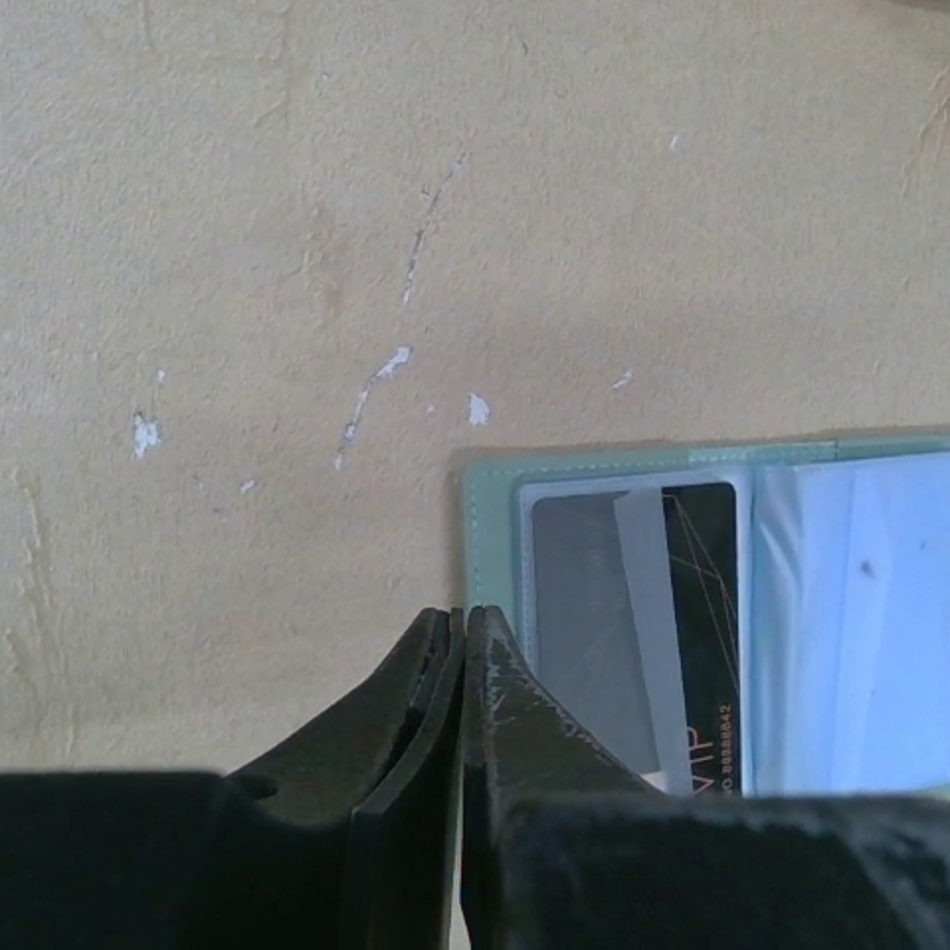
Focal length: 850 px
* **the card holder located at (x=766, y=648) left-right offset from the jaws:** 7 centimetres to the right
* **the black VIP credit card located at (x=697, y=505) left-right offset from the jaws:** 5 centimetres to the right
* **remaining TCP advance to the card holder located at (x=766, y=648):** 3 centimetres
